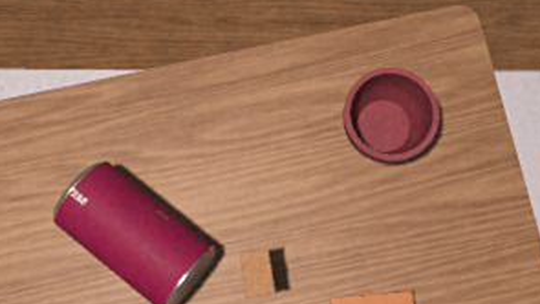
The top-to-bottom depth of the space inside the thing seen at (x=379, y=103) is 52 millimeters.
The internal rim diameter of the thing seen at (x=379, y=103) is 68 millimeters.
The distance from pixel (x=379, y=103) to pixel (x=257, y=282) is 198 millimeters.
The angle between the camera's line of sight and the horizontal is 80°.
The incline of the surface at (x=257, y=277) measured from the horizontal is 0°.
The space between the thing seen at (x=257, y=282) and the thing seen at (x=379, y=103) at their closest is 109 millimeters.
